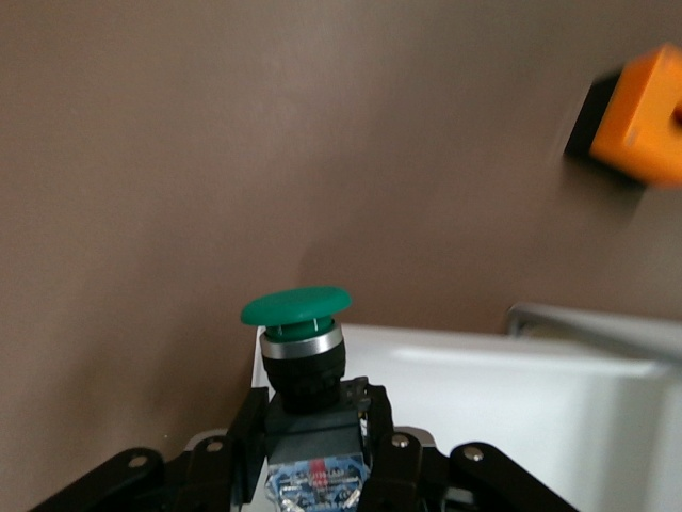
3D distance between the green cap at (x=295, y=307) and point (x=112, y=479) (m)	0.067
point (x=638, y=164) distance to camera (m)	0.308
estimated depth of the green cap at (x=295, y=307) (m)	0.138
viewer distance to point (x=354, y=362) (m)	0.304
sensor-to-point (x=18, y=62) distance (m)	0.280
